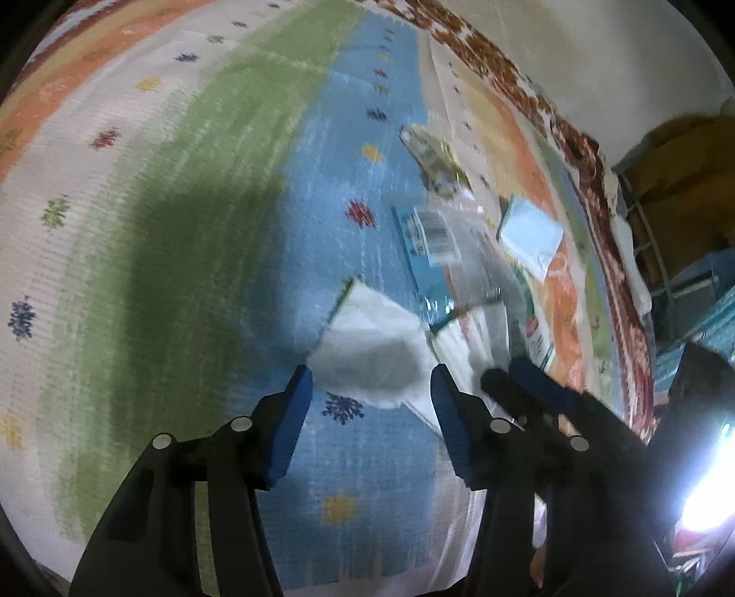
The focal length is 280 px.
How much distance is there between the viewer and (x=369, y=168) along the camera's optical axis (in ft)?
0.636

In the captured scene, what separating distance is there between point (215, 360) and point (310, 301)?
0.186 ft

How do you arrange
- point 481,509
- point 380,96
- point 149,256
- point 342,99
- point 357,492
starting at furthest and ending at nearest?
point 380,96, point 342,99, point 481,509, point 357,492, point 149,256

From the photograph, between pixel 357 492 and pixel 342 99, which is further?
pixel 342 99

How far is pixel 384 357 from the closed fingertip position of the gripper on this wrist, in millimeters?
23

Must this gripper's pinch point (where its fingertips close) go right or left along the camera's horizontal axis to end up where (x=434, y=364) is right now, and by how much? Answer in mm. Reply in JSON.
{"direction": "right", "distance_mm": 37}

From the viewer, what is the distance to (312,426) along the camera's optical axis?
0.411 feet

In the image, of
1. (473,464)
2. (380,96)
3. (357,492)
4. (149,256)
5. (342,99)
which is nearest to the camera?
(473,464)

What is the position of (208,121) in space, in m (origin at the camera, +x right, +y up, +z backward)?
(-0.109, 0.122, -0.135)

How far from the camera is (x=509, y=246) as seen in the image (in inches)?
10.62

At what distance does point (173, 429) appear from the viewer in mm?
91

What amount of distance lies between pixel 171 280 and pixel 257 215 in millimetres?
59

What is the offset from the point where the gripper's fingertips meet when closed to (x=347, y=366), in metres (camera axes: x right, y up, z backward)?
(-0.012, 0.002, -0.013)

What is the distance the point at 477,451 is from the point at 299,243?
13.1 centimetres

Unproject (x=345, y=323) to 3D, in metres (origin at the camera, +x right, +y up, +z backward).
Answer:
(-0.014, -0.010, -0.146)

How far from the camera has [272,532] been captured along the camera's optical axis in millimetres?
96

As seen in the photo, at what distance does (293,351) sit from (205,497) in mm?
90

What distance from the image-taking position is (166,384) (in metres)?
0.095

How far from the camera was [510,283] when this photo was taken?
200mm

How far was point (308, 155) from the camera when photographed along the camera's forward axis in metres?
0.169

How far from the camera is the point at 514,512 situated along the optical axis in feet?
0.138

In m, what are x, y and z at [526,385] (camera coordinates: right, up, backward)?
(0.106, -0.056, -0.168)

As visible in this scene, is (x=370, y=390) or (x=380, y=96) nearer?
(x=370, y=390)

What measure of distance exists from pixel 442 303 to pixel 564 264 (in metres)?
0.319

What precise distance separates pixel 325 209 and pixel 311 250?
31 millimetres

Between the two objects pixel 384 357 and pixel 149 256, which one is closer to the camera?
pixel 149 256

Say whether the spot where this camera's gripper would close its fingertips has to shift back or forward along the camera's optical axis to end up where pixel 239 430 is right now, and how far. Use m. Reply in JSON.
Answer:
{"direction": "back", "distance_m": 0.061}
